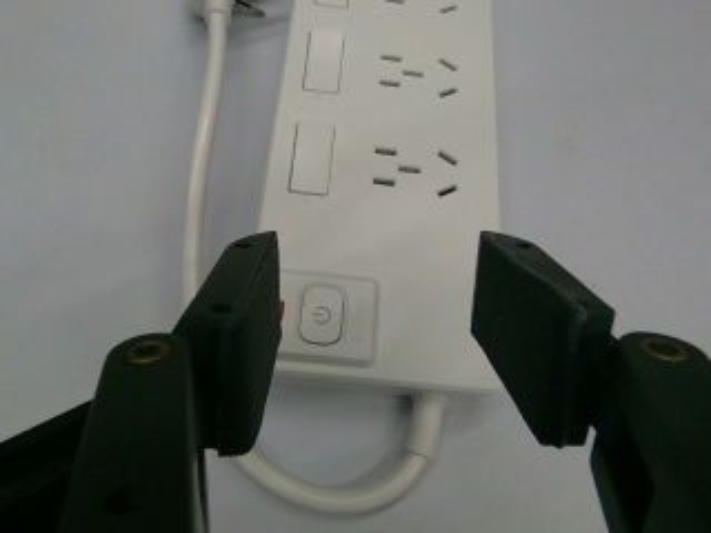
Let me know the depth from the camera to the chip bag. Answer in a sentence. I don't see the chip bag anywhere in the frame.
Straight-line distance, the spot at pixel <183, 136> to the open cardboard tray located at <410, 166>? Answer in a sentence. I don't see the open cardboard tray anywhere in the frame.
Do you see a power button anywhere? Yes.
